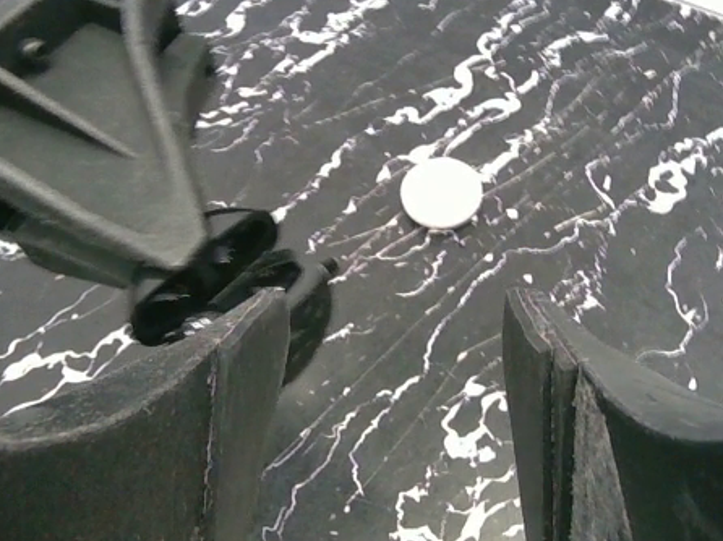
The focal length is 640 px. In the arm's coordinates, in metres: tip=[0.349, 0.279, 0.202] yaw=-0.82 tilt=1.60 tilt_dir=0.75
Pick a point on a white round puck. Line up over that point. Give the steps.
White round puck: pixel (440, 193)
Going straight down, the gripper lands at: (452, 529)
Error right in the image ≈ 0.003 m
Error up in the image ≈ 0.188 m
Image right, in the arm's axes = (cos(yaw), sin(yaw)) = (cos(-0.82), sin(-0.82)) = (0.682, -0.731)
Image up, in the arm's axes = (-sin(yaw), cos(yaw)) = (0.731, 0.682)
Move = error right × image right + error up × image up = 0.003 × (0.682, -0.731) + 0.188 × (0.731, 0.682) = (0.139, 0.126) m
Goal = tip + move = (0.349, 0.279) + (0.139, 0.126) = (0.488, 0.405) m
Distance to move = √(0.139² + 0.126²) = 0.188 m
Lined up before the move (within 0.02 m)? 0.188 ≥ 0.02, so no
